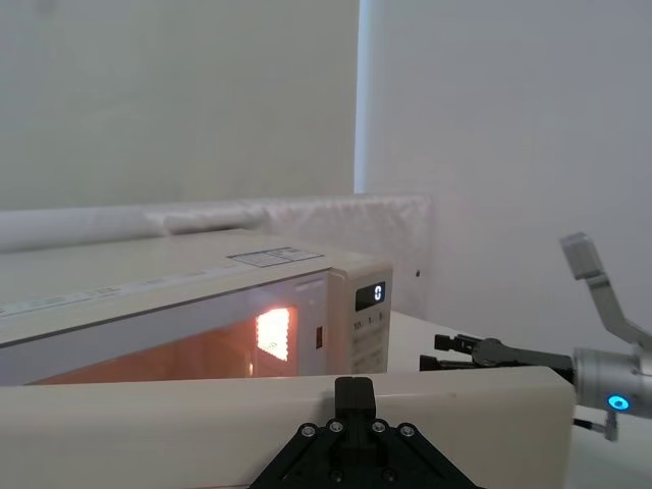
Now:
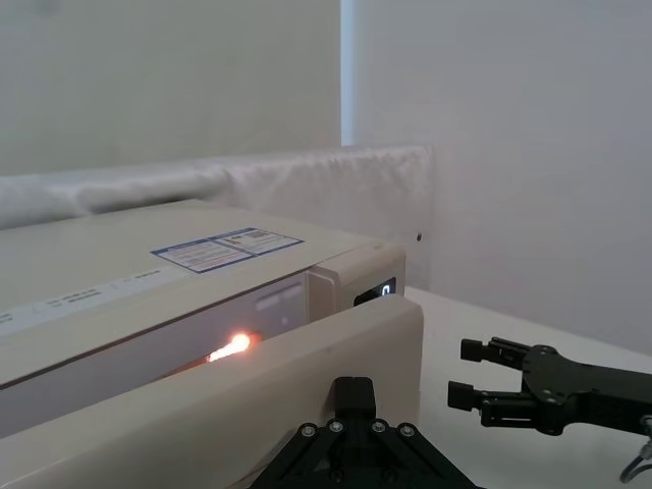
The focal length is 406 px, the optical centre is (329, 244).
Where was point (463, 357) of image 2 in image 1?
[436, 347]
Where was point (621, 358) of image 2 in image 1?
hidden
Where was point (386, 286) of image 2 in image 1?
[378, 287]
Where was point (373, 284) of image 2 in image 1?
[369, 283]
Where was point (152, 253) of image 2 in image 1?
[227, 257]
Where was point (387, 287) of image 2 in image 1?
[379, 288]
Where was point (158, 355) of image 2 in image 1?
[244, 304]
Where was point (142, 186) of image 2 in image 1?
[205, 217]
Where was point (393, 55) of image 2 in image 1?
[399, 121]
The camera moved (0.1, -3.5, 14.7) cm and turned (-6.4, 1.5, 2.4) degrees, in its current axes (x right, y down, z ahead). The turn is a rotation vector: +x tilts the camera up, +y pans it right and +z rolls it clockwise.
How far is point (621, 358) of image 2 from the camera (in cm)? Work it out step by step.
In image 1: hidden, so can't triangulate
Depth by eye ~ 57.5 cm
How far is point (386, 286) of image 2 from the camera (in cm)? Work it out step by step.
In image 1: (378, 287)
Lens distortion: small
Corrected for the turn = (378, 287) rotated by (6.4, -1.5, -2.4) degrees = (368, 240)
Disparity in y = 240 - 286 = -46 px
Pixels from centre = 240 - 244 = -4 px
Depth = (focal length * move down - pixels from centre * move ahead) / disparity = (406 * (-3.5) - (-4) * 14.7) / (-46) = (-1421 - (-58.8)) / (-46) = -1362.2 / (-46) = 29.6 cm
